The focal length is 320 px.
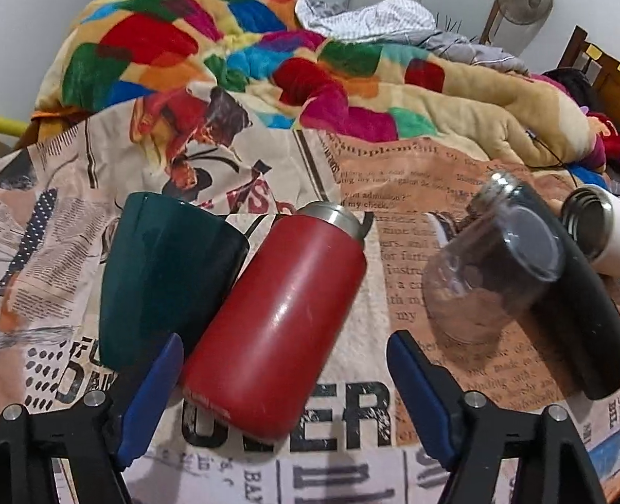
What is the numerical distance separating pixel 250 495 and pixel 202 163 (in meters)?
0.30

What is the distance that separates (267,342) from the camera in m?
0.13

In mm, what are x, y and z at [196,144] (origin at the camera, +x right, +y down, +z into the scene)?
(-122, -117, 314)

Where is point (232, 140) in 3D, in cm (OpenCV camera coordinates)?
(-8.5, -12.5, 33.2)

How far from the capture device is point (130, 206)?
0.14 metres

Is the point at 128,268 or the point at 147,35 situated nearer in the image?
the point at 128,268

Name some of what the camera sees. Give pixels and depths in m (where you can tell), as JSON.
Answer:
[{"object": "black flask", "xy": [587, 312]}, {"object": "red flask", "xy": [284, 317], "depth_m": 0.138}, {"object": "white flask", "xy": [618, 235]}, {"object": "newspaper-print cloth", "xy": [335, 497], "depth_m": 0.140}, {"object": "clear plastic cup", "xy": [484, 271]}, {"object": "dark green cup", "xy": [160, 281], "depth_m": 0.129}]

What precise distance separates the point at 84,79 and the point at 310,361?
0.55 meters

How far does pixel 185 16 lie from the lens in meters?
0.46

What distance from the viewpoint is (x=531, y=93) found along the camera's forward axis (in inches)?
18.73

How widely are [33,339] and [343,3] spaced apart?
6.791 feet

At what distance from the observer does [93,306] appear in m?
0.26

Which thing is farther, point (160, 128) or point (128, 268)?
point (160, 128)

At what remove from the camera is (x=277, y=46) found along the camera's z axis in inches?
21.73

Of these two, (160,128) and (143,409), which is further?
(160,128)

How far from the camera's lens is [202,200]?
1.010 feet

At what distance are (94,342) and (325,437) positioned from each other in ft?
0.71

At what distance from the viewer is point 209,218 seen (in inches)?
5.47
